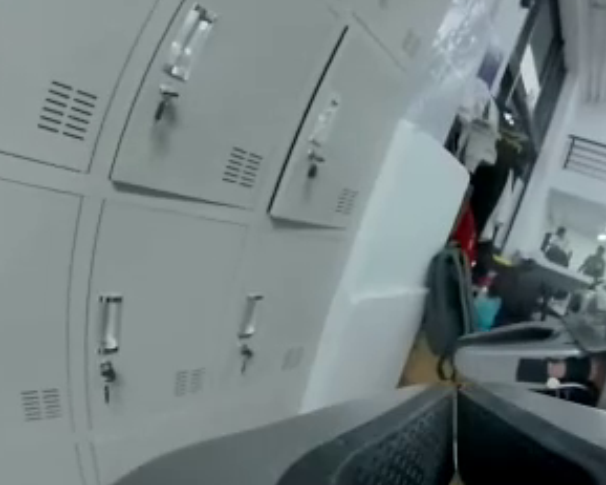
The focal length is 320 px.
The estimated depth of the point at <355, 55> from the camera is 631 millimeters.
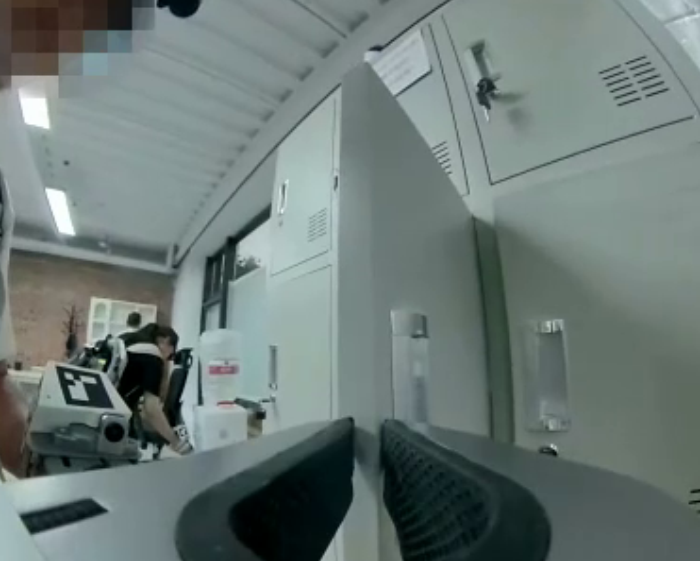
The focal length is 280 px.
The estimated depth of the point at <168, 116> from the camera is 1843 millimeters.
